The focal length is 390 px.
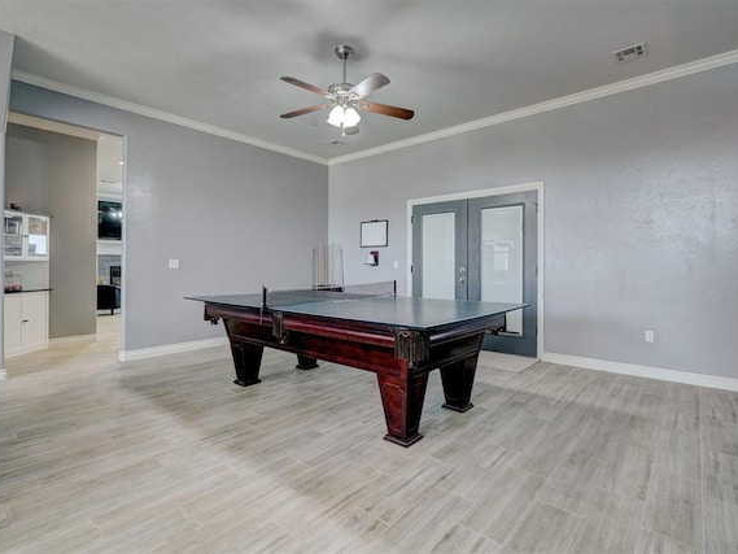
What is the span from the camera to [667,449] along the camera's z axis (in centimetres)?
235

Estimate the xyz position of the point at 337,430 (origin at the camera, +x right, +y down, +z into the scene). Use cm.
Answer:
(-21, 107, 269)

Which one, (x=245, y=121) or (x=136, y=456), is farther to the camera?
(x=245, y=121)

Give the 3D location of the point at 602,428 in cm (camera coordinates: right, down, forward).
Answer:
(165, 107, 267)

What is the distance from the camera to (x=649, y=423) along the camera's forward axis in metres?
2.75

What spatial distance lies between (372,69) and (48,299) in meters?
5.49

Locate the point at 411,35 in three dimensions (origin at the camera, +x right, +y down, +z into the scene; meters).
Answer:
(0.36, -2.01, 3.21)

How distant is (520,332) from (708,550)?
3.35 meters

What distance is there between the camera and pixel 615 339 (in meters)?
4.06

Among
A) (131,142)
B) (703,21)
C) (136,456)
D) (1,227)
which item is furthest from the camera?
(131,142)

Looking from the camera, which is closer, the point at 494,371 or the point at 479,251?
the point at 494,371

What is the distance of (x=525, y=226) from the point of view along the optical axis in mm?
4737

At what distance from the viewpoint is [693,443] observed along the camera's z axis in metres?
2.43

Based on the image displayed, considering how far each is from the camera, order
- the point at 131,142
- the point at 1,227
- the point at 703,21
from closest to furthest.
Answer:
the point at 703,21, the point at 1,227, the point at 131,142

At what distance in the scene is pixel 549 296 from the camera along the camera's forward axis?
179 inches

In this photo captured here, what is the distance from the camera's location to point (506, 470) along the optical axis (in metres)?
2.13

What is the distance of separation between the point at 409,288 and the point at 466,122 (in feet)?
8.21

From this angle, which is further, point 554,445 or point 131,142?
point 131,142

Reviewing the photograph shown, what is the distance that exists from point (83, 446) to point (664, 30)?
206 inches

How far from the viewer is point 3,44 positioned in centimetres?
336

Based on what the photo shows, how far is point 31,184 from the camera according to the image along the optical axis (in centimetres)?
564

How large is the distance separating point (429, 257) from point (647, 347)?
287cm

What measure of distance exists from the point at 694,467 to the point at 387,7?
3.59 m
